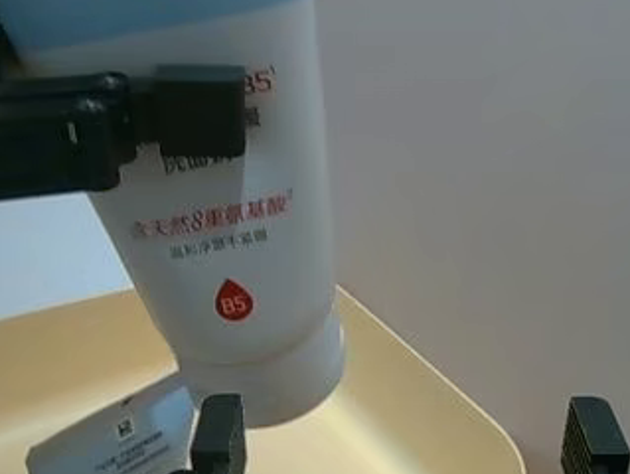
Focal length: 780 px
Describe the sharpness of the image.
Slightly soft and grainy
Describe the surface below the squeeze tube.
A smooth, pale yellow surface
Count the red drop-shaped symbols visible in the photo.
There is one red drop-shaped symbol.
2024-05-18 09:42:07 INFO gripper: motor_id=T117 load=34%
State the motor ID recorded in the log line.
The motor ID is T117.
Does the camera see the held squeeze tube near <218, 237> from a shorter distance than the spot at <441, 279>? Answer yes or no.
Yes.
